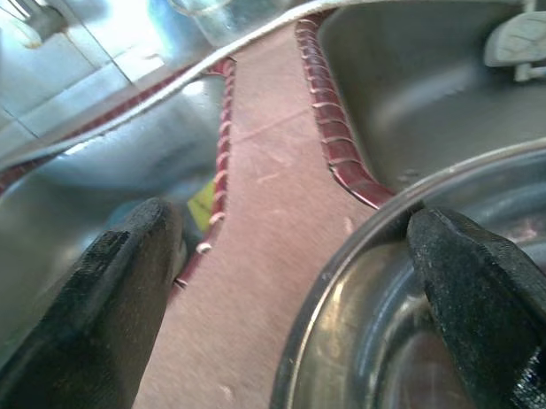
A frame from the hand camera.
i need the depth for the steel bowl @ (414, 299) Maybe 113 mm.
Find the distance between the spot at pixel (109, 181) and the camera. Estimated at 491 mm.
How far off is the steel bowl @ (414, 299) from the spot at pixel (199, 164)? Straight line: 399 mm.
